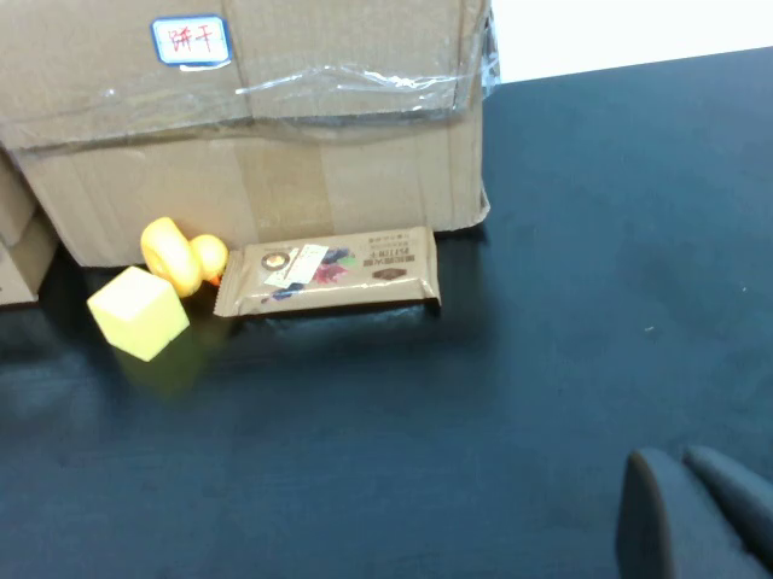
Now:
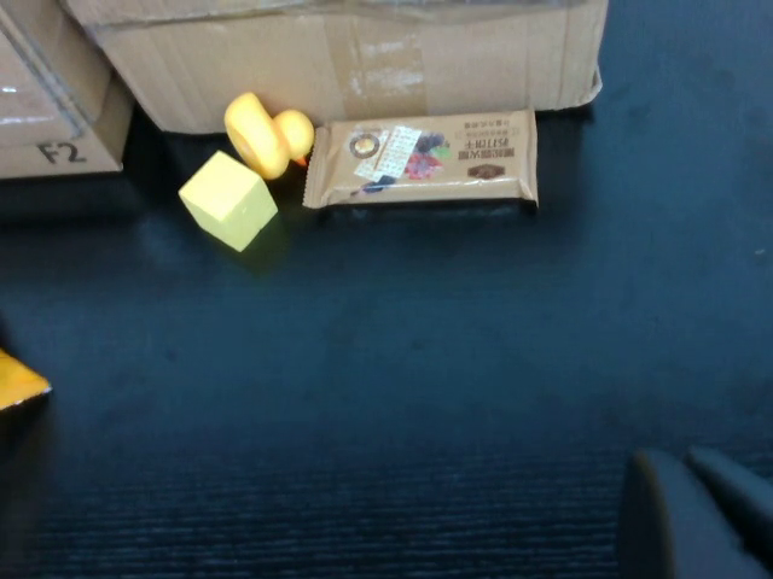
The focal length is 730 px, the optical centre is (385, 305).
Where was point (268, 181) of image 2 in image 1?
[181, 297]
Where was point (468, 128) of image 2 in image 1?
[371, 242]
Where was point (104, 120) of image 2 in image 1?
[23, 249]
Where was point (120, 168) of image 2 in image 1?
[35, 298]
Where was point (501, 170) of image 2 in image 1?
[403, 272]
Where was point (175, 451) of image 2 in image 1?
[59, 558]
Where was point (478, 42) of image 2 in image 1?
[374, 163]
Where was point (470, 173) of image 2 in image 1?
[374, 275]
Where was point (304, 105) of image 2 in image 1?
[220, 231]
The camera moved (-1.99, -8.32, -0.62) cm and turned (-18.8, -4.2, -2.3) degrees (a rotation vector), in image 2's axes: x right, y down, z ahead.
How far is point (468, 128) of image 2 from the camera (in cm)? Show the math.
Match in image 1: (371, 242)
Lens distortion: small
Without the rotation = (371, 242) rotated by (18.8, 4.2, 2.3) degrees = (434, -16)
Disparity in y = -16 − 128 = -144 px
Pixels from centre = -16 − 305 = -321 px
Depth = (focal length × move down − pixels from centre × move ahead) ÷ disparity = (730 × (-8.32) − (-321) × (-0.62)) ÷ (-144) = (-6073.6 − 199.02) ÷ (-144) = -6272.62 ÷ (-144) = 43.6 cm
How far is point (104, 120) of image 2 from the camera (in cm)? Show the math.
Match in image 1: (23, 249)
Lens distortion: small
Without the rotation = (23, 249) rotated by (18.8, 4.2, 2.3) degrees = (68, -16)
Disparity in y = -16 − 120 = -136 px
Pixels from centre = -16 − 305 = -321 px
Depth = (focal length × move down − pixels from centre × move ahead) ÷ disparity = (730 × (-8.32) − (-321) × (-0.62)) ÷ (-136) = (-6073.6 − 199.02) ÷ (-136) = -6272.62 ÷ (-136) = 46.1 cm
